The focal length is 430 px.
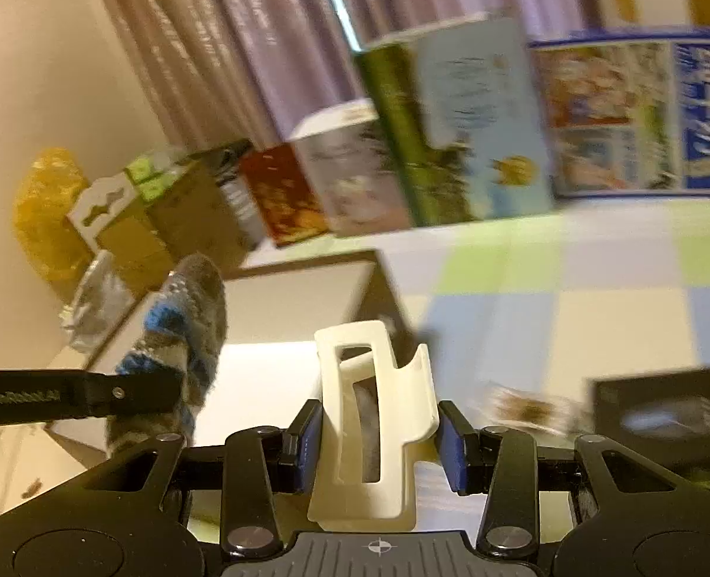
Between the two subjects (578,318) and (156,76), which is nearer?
(578,318)

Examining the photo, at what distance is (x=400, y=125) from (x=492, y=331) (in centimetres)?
28.3

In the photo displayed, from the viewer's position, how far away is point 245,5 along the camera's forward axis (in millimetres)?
1331

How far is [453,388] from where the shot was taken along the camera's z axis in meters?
0.393

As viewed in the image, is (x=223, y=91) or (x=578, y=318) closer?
(x=578, y=318)

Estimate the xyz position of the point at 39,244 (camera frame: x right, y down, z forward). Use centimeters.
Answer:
(-114.9, -16.9, 130.3)

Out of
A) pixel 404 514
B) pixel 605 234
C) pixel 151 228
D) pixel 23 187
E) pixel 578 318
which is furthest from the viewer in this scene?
pixel 23 187

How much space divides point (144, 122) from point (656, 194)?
2.025 metres

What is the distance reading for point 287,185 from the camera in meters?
0.671

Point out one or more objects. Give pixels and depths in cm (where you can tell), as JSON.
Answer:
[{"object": "black product box", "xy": [669, 416], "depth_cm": 23.8}, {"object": "sock", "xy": [177, 345], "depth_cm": 18.9}, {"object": "cream plastic clip", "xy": [375, 416]}]

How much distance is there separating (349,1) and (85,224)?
3.778ft

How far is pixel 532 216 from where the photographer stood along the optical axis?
0.557m

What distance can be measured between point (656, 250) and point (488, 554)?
1.621 ft

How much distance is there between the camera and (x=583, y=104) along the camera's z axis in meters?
0.463

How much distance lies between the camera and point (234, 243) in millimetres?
1536

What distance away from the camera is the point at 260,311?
19.95 inches

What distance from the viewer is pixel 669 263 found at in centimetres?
39.6

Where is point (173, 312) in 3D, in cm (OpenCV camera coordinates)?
(-8.7, 1.1, 20.0)
